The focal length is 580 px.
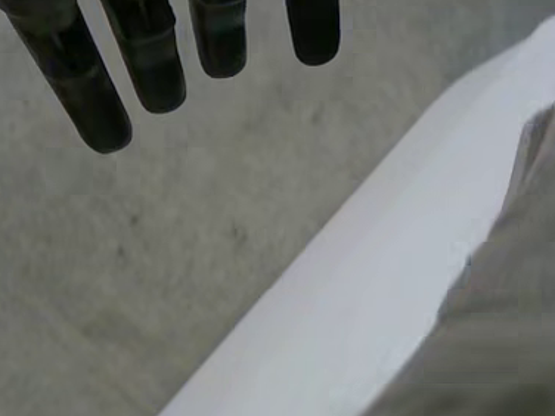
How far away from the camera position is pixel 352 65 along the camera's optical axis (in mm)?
840

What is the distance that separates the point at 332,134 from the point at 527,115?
13.10 inches

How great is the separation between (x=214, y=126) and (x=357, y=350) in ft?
1.391

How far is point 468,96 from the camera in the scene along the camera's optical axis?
735mm

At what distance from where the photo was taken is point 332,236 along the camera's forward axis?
0.672 meters

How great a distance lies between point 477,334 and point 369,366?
12.7cm

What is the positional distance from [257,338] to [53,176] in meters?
0.277

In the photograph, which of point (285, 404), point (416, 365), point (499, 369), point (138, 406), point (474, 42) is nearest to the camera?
point (499, 369)

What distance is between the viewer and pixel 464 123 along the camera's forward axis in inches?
25.27

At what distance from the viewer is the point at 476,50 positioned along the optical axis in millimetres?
957

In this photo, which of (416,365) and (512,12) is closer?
(416,365)

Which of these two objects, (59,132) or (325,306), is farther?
(59,132)

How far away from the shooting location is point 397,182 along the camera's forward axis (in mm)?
650

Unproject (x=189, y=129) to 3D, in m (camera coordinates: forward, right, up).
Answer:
(0.715, -0.103, 0.092)

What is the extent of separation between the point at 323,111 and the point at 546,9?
55.3 centimetres

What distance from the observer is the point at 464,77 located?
866mm

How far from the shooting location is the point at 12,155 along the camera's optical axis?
2.055ft

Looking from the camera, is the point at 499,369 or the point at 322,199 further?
the point at 322,199

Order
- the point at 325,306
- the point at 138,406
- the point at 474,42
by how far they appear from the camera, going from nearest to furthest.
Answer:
the point at 325,306 → the point at 138,406 → the point at 474,42

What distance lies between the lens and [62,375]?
59.6 cm

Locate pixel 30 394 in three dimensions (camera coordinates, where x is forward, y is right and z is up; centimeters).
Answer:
(57.9, -24.5, -18.6)

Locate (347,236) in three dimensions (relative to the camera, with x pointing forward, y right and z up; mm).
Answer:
(625, 76, -32)

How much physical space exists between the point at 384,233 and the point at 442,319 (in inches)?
8.45
